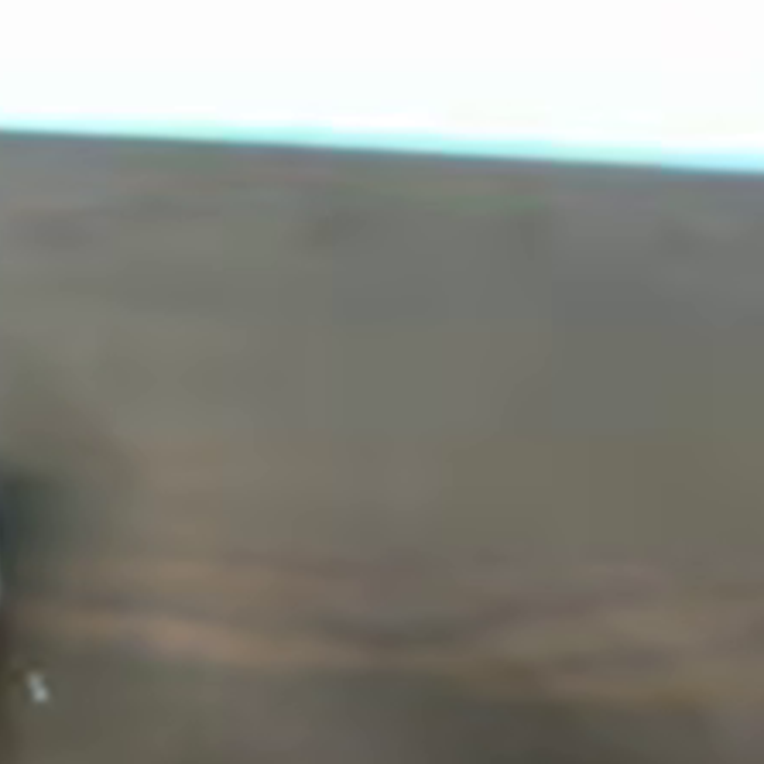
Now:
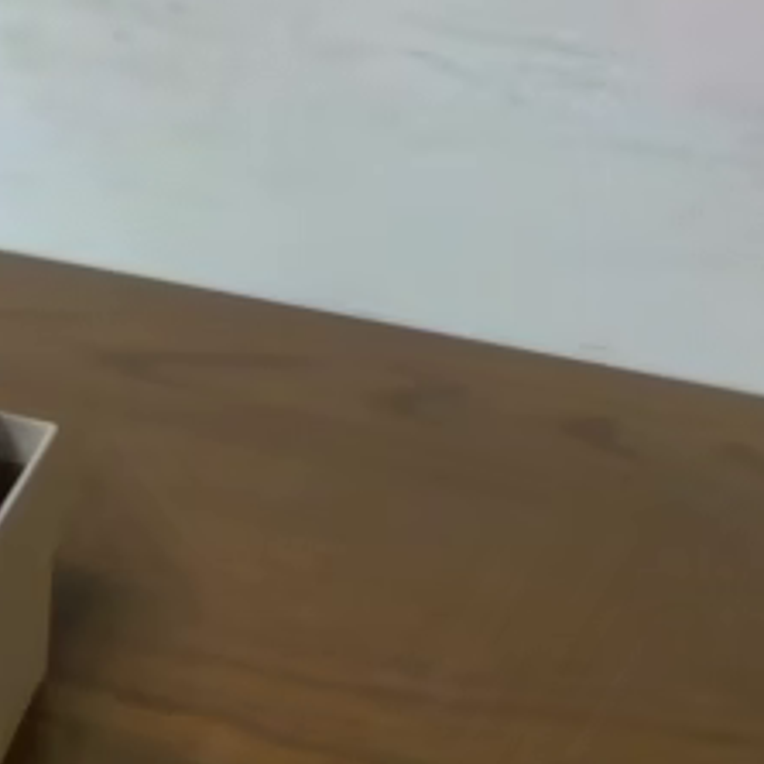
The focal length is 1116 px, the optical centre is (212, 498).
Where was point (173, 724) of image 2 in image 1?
[127, 622]
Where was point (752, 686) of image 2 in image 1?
[681, 493]
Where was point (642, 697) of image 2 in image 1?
[575, 521]
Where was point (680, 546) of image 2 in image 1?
[610, 352]
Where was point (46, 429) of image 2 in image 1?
out of view
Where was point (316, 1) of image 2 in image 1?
out of view
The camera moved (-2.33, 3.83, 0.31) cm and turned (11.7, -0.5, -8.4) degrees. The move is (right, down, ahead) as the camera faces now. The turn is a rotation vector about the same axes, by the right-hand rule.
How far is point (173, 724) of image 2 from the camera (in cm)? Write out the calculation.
In image 1: (127, 622)
Lens distortion: small
Without the rotation = (127, 622) rotated by (-11.7, 0.5, 8.4) degrees = (98, 846)
Parallax in y = 846 - 724 = 122 px
Pixels from centre = 846 - 498 = 348 px
Depth = (focal length · move down - pixels from centre · move ahead) / parallax = (1116 · 3.83 - 348 · 0.31) / 122 = (4274.28 - 107.88) / 122 = 4166.4 / 122 = 34.2 cm
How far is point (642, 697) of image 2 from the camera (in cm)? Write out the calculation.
In image 1: (575, 521)
Lens distortion: small
Without the rotation = (575, 521) rotated by (-11.7, 0.5, 8.4) degrees = (573, 809)
Parallax in y = 809 - 697 = 112 px
Pixels from centre = 809 - 498 = 311 px
Depth = (focal length · move down - pixels from centre · move ahead) / parallax = (1116 · 3.83 - 311 · 0.31) / 112 = (4274.28 - 96.41) / 112 = 4177.87 / 112 = 37.3 cm
